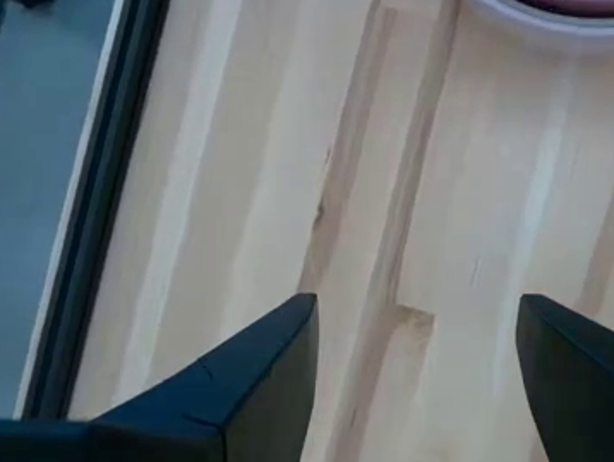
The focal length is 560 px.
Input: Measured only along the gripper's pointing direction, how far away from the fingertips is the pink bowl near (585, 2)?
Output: 15.0 cm.
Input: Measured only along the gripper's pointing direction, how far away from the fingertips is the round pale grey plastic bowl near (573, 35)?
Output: 15.2 cm.
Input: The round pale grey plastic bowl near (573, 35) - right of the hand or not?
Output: Yes.
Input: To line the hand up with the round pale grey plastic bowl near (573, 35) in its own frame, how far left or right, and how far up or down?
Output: Right: 7.8 cm, then up: 5.3 cm.
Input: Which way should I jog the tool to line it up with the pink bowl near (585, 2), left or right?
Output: Right.
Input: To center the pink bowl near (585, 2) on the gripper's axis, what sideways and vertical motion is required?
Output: Right: 8.1 cm, then up: 6.6 cm.
